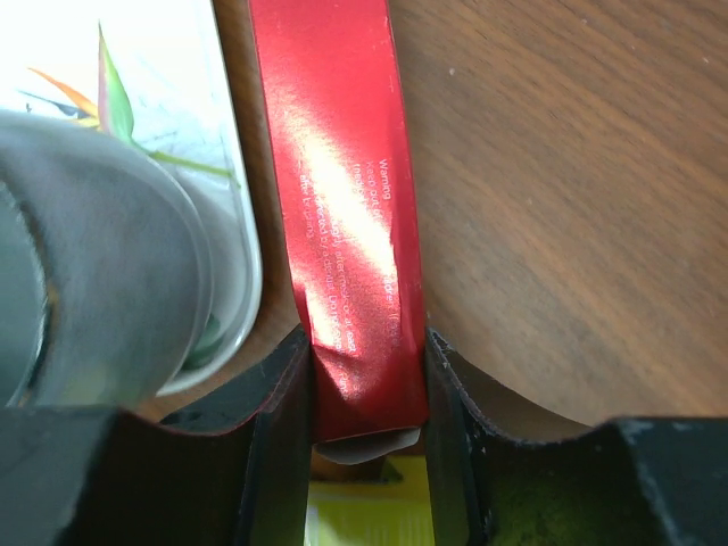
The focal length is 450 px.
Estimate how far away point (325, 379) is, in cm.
12.3
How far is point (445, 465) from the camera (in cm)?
9.4
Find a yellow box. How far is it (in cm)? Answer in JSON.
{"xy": [353, 506], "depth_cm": 13.8}
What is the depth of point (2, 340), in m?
0.088
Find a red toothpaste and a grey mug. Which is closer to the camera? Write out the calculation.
Red toothpaste: pixel (341, 228), depth ≈ 12.3 cm
Grey mug: pixel (102, 262), depth ≈ 10.0 cm
Depths: 10.0 < 12.3
Closer: grey mug
